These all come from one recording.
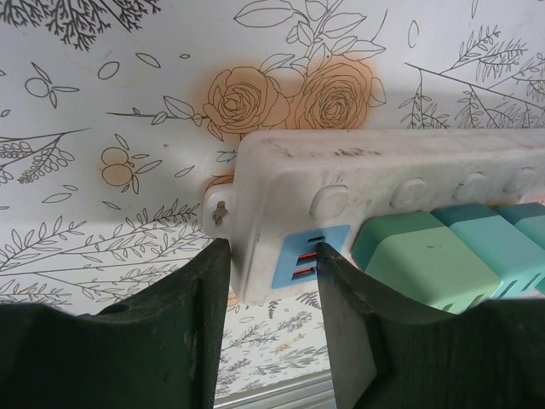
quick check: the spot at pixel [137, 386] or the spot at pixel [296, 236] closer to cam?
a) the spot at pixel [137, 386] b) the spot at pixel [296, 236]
a
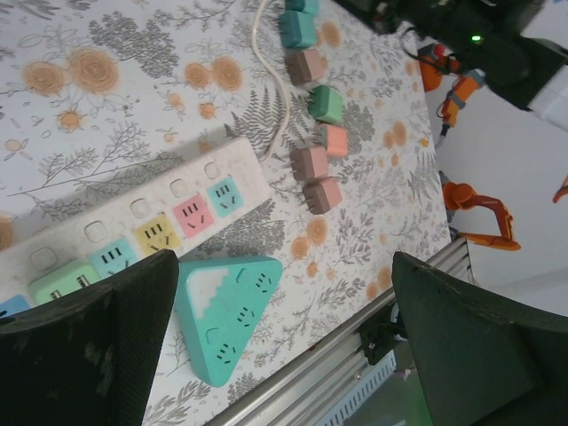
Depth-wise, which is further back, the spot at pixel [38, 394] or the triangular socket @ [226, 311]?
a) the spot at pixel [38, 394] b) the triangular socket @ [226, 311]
b
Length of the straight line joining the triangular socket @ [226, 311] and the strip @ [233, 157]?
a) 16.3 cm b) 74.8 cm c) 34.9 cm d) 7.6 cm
a
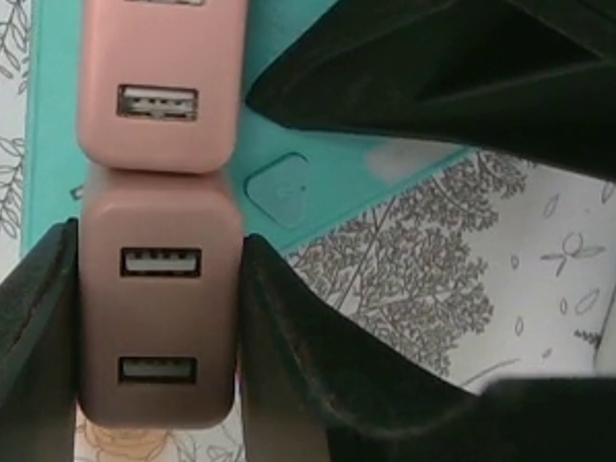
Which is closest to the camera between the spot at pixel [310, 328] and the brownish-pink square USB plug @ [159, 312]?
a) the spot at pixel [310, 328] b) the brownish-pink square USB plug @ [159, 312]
a
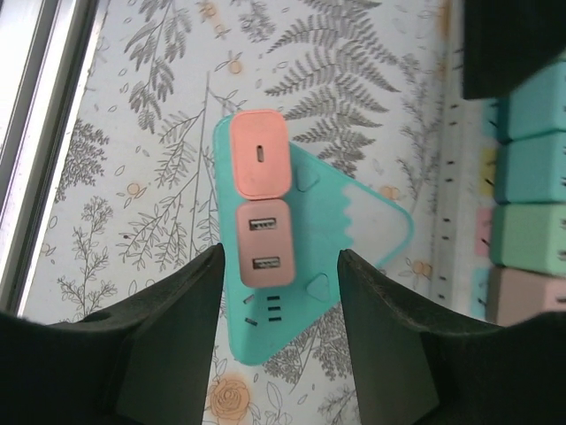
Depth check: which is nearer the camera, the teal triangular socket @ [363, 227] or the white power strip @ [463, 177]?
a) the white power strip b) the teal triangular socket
b
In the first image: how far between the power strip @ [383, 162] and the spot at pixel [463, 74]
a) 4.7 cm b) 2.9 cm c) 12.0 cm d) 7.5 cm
d
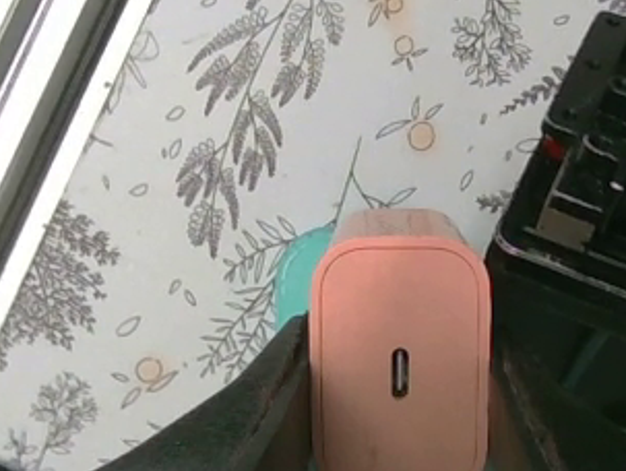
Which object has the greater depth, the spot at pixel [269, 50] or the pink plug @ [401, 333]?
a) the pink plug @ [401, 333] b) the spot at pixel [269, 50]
b
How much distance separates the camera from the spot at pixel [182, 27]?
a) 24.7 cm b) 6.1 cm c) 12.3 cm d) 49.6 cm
a
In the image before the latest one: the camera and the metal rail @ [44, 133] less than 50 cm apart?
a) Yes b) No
a
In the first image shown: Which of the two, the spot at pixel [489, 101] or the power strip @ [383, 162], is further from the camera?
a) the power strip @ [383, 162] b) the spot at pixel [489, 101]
b
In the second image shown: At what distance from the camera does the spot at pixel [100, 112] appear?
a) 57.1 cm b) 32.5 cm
b
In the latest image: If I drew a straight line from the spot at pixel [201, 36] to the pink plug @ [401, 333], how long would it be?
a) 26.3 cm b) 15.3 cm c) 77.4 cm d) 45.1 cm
b
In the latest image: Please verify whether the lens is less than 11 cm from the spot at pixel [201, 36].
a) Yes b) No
b
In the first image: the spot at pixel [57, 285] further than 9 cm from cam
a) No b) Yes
b
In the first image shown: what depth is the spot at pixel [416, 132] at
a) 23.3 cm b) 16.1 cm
b
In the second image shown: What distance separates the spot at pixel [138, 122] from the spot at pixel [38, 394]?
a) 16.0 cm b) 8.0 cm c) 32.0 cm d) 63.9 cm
c
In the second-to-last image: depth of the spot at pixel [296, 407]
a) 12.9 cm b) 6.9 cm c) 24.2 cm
c
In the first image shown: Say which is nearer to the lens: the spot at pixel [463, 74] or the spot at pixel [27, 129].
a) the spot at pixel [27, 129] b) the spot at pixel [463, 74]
a
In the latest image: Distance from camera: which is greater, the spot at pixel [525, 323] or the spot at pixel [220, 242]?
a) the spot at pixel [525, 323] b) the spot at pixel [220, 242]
b
